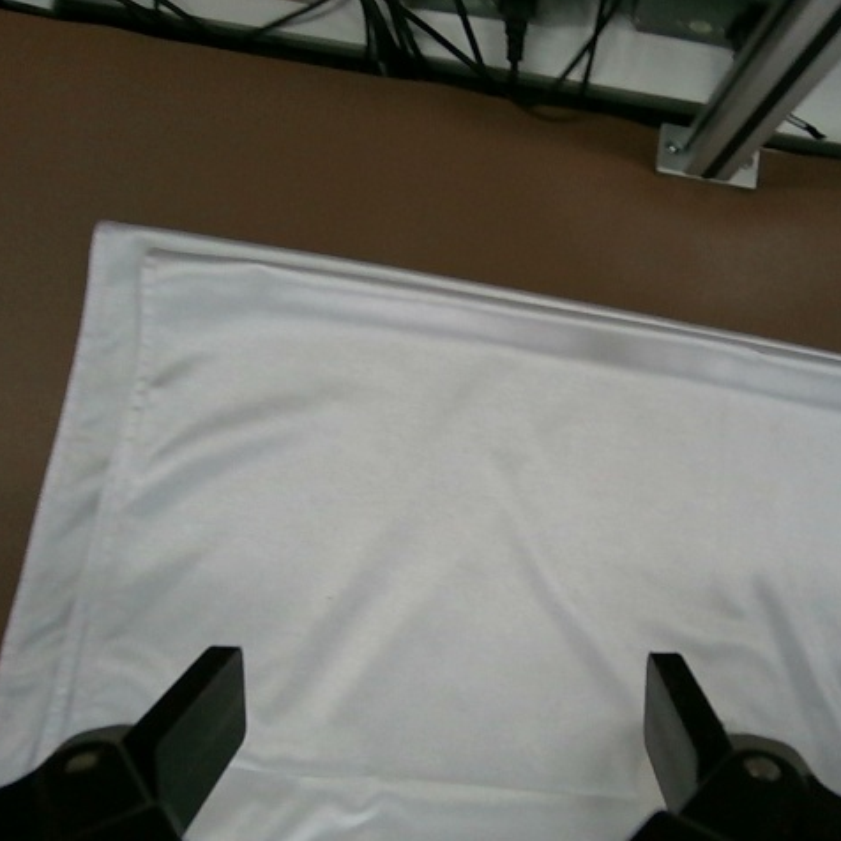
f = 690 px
does the tool need to go right to center on the cloth seen at <446, 497>
Format: JSON
Answer:
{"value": false}
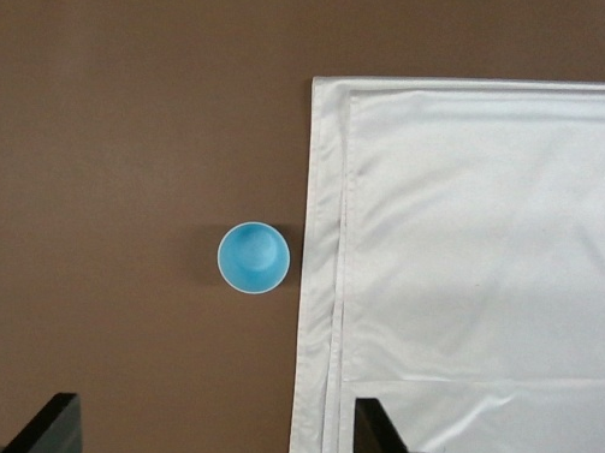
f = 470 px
does the tool need to go right to center on the blue cup seen at <253, 252>
Format: JSON
Answer:
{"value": true}
